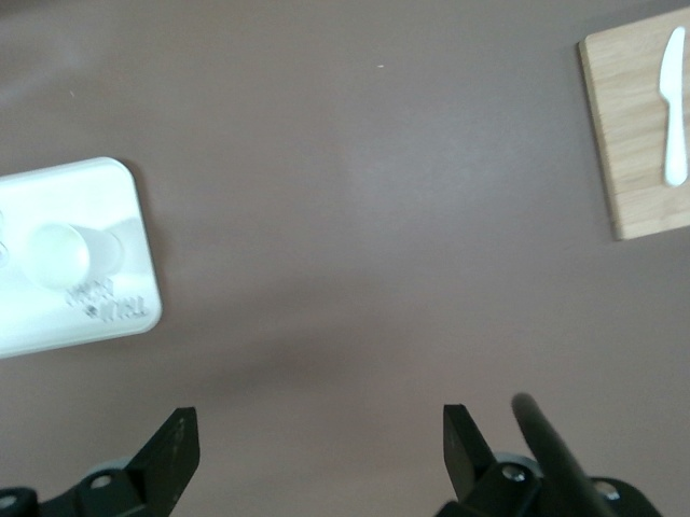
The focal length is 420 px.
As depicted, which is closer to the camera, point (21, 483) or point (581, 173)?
point (581, 173)

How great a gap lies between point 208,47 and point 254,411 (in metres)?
0.457

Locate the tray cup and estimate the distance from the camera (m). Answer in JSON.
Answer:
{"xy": [59, 255], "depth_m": 0.490}

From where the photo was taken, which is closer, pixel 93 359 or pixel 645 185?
pixel 645 185

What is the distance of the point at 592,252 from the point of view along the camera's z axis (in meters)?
0.500

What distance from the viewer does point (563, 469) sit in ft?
0.344

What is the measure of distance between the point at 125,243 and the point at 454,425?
507 millimetres

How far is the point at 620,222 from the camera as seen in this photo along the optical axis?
0.484 meters

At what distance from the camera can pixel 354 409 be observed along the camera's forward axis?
531mm

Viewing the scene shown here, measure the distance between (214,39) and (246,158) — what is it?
0.148 m

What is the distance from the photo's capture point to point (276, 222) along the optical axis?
0.515 metres

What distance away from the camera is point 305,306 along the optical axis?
20.57 inches

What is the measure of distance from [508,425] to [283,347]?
0.990 ft

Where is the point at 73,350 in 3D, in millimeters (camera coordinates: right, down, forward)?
(-359, 119, 542)

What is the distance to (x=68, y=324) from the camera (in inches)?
21.06

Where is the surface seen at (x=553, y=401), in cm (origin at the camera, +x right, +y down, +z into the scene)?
(25.8, 17.7, 51.9)

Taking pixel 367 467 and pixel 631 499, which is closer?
pixel 631 499

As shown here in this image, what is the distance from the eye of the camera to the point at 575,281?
50.5 centimetres
